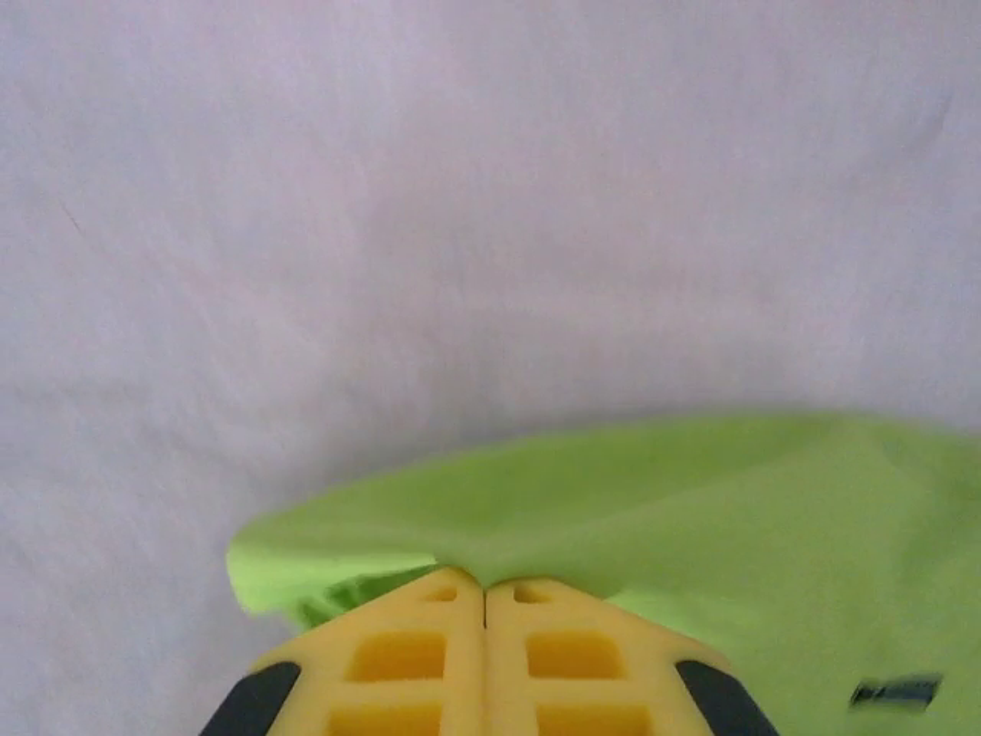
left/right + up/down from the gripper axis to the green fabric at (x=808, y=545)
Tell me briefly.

Go 10.7 centimetres right and 6.6 centimetres down.

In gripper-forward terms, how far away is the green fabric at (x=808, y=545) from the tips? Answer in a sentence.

Counting only the direction the gripper points, the green fabric at (x=808, y=545) is ahead of the jaw tips by 8.3 centimetres.

